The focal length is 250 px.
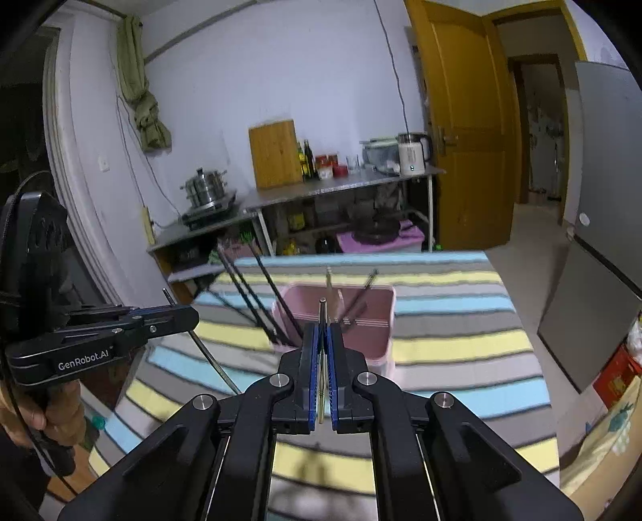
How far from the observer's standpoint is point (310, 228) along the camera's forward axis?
166.3cm

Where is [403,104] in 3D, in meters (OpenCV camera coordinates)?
(0.604, -1.185, 1.415)

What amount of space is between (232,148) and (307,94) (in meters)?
0.633

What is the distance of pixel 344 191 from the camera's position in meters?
1.646

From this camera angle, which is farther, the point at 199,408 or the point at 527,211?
the point at 527,211

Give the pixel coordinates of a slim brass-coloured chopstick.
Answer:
(321, 361)

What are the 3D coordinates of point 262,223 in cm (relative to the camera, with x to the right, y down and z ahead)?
(-31.1, -25.0, 131.1)

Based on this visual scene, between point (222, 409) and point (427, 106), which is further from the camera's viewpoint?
point (427, 106)

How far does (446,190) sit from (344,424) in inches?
66.07

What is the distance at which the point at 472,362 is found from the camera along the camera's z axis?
0.300 metres

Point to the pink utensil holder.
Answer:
(373,337)

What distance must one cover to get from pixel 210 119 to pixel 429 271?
1.655 m

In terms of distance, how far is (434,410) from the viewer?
5.9 centimetres

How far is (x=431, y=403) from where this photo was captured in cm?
6.2

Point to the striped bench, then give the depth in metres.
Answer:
(462,345), 0.334 metres

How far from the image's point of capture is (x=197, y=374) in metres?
0.386

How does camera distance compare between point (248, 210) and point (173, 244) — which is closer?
point (248, 210)

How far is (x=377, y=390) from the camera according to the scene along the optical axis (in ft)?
0.233

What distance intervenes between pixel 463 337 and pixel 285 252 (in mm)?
1462

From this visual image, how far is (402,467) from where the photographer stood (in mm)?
41
